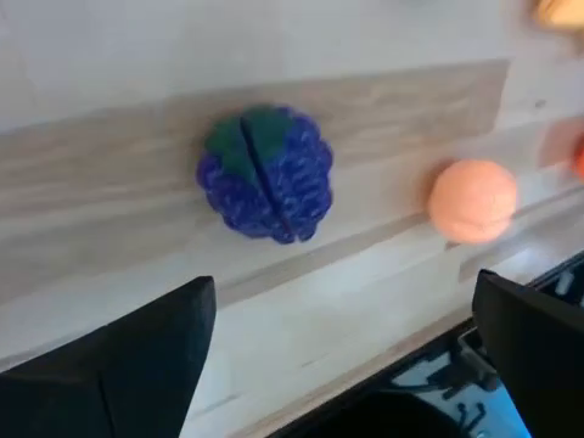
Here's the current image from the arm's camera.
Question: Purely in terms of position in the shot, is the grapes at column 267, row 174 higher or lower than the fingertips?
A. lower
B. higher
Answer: B. higher

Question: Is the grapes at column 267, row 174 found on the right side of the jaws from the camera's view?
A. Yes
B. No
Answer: B. No

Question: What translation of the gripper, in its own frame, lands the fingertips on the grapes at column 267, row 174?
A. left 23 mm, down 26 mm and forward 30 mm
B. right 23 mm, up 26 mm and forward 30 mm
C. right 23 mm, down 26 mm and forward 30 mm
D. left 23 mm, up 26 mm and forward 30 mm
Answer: D. left 23 mm, up 26 mm and forward 30 mm

